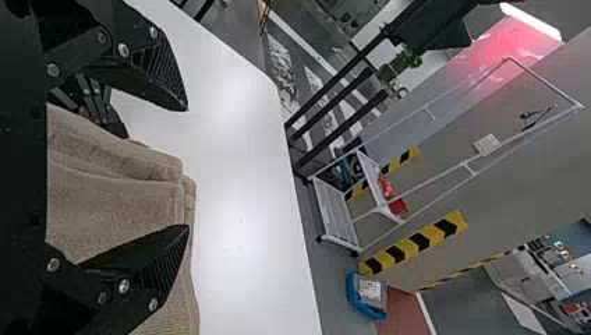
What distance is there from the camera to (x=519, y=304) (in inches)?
233.15

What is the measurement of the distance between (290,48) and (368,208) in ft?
10.236

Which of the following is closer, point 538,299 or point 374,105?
point 374,105

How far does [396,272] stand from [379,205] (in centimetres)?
70.2

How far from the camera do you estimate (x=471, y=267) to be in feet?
7.719

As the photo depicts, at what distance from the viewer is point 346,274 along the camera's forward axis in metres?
2.066

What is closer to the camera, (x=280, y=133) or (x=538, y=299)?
(x=280, y=133)

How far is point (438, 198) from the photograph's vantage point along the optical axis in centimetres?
190.4

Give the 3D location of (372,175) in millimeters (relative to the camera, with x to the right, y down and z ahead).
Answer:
(511, 63, 2126)

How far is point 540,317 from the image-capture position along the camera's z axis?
686.2cm

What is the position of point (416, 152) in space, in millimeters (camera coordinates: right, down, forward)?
(882, -101, 2297)

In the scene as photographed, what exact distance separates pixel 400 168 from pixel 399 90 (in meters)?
8.270

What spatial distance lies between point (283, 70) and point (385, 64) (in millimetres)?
7106

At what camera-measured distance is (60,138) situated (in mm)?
263

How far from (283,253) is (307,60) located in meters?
4.808

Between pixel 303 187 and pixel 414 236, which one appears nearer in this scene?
pixel 414 236

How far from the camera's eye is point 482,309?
3944mm

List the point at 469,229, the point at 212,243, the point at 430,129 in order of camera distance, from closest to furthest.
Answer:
1. the point at 212,243
2. the point at 469,229
3. the point at 430,129

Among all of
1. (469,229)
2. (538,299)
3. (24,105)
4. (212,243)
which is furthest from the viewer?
(538,299)

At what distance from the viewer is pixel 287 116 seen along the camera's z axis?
9.640 ft

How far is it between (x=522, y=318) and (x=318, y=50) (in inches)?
247.78

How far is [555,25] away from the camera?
357.1cm

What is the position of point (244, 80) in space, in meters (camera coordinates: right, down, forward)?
(-0.129, -0.199, 0.702)
